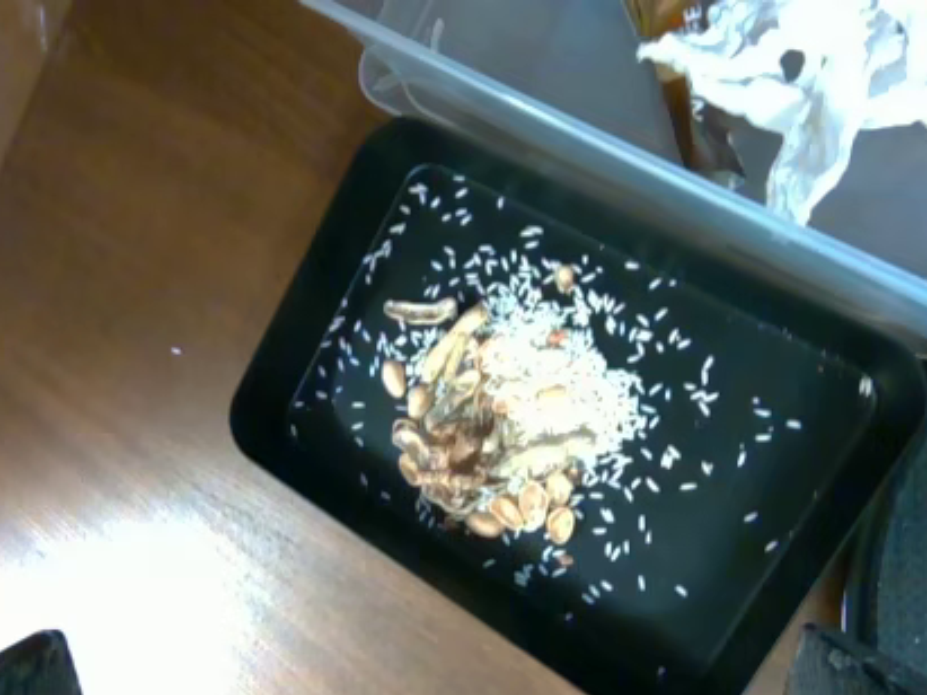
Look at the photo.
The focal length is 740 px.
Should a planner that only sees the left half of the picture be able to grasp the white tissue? no
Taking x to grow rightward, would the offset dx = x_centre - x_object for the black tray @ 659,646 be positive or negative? negative
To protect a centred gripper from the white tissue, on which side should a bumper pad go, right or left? right
